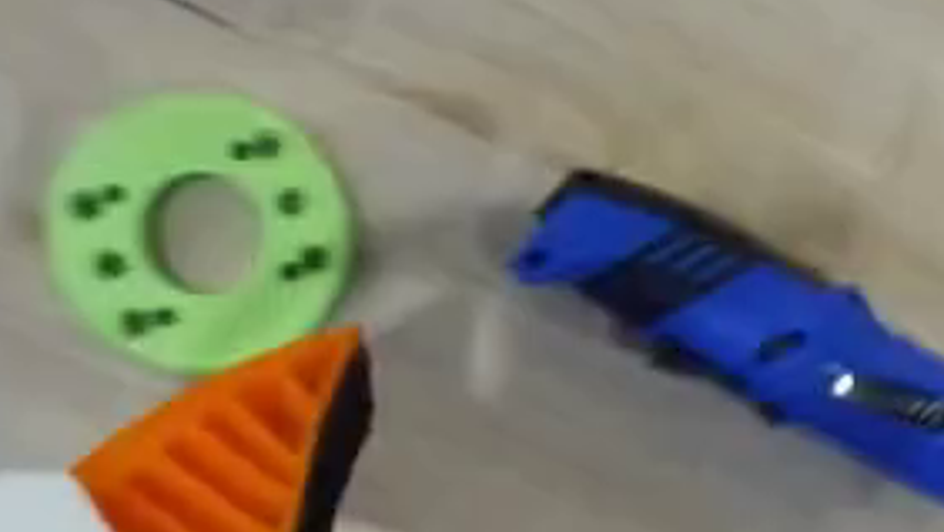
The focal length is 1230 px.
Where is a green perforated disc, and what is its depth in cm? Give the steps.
Location: (175, 138)
Endpoints: (59, 283), (332, 174)
Apparent span = √((332 - 59)² + (283 - 174)²) = 294 px
Actual span ≈ 8.8 cm
Depth = focal length · actual span / apparent span = 1230 · 8.8 / 294 = 36.8 cm
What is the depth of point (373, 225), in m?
0.411
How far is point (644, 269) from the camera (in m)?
0.395
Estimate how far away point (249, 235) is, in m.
0.399
